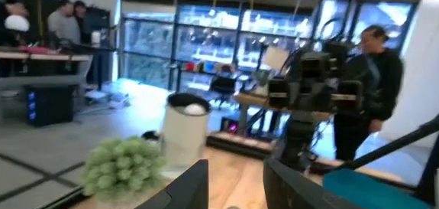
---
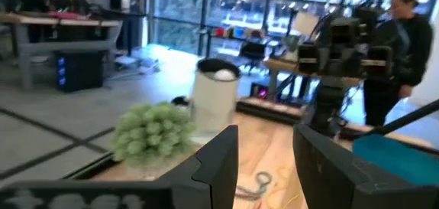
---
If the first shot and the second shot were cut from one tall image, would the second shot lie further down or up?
down
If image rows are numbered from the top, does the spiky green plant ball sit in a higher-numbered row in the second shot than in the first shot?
no
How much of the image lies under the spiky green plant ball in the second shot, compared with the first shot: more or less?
more
